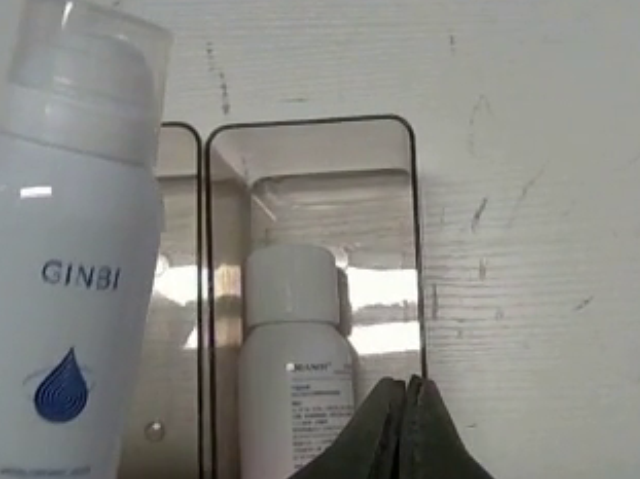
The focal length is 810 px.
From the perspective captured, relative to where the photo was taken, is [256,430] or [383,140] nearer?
[256,430]

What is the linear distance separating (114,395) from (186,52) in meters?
0.230

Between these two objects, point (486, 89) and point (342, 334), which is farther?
point (486, 89)

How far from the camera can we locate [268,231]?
14.23 inches

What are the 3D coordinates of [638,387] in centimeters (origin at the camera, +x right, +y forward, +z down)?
(13.4, 32.2, 6.2)

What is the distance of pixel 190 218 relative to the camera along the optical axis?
36.8cm

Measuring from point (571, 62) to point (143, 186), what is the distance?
237mm

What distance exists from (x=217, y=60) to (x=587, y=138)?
0.171 metres

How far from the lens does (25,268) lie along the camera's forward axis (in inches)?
6.99

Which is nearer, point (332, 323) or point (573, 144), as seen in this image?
point (332, 323)

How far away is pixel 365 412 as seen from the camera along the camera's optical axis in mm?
125

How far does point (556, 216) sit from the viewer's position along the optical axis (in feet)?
1.128

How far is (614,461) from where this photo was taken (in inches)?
12.47

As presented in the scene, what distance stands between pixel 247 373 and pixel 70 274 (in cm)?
14.0

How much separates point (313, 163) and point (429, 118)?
5.7cm

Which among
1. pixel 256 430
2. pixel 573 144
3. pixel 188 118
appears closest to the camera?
pixel 256 430

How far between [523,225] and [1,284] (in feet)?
0.748

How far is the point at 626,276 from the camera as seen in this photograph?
0.333m

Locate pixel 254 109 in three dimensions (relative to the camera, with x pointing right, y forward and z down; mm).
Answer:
(-28, 377, -58)

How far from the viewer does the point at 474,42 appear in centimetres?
36.8

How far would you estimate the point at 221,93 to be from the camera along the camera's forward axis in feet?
1.250

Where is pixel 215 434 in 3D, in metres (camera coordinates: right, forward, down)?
(-0.043, 0.337, 0.081)

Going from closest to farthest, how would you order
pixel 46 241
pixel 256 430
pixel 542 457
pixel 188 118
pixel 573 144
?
pixel 46 241
pixel 256 430
pixel 542 457
pixel 573 144
pixel 188 118
